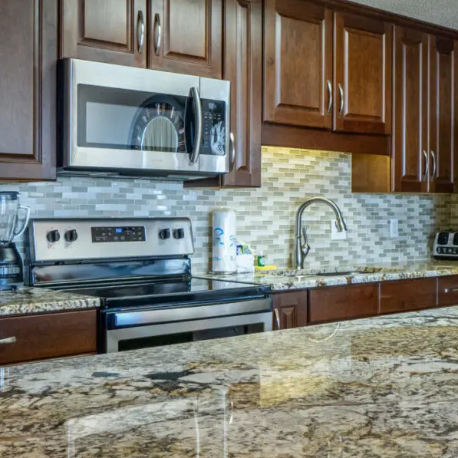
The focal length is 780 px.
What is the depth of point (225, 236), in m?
3.63
